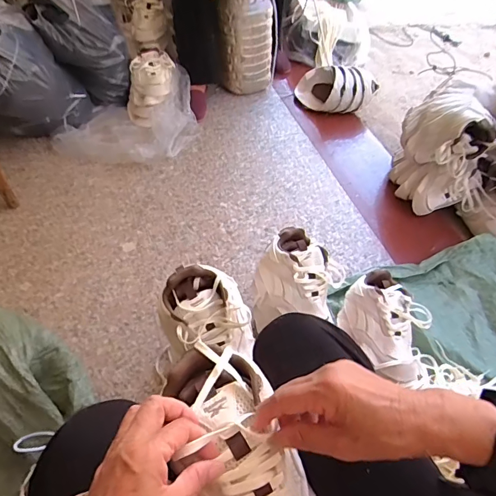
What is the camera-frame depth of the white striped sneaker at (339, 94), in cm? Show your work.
Opposite edges: (295, 86), (378, 89)
Physical size parallel to the image plane ≈ 29.2 cm
Size in pixels = √((378 − 295)² + (89 − 86)²) = 83 px
Focal length ≈ 410 px
Distance = focal length × physical size ÷ size in pixels = 410 × 29.2 ÷ 83 = 144.2 cm
